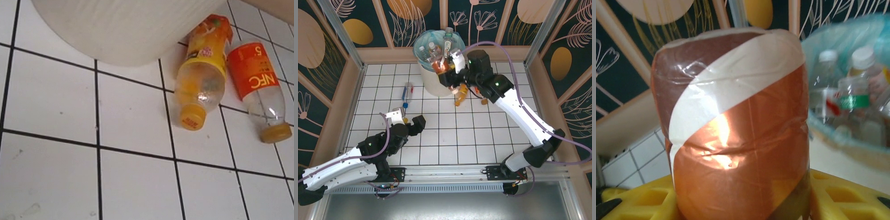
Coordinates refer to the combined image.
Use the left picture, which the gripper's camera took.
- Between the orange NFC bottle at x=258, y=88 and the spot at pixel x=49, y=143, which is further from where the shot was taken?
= orange NFC bottle at x=258, y=88
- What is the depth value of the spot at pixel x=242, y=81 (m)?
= 0.535
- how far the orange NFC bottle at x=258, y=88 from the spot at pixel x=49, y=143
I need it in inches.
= 12.6
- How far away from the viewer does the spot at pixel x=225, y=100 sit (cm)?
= 53.4
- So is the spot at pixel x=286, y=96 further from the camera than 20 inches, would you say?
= Yes.
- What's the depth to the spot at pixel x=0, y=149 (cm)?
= 30.8
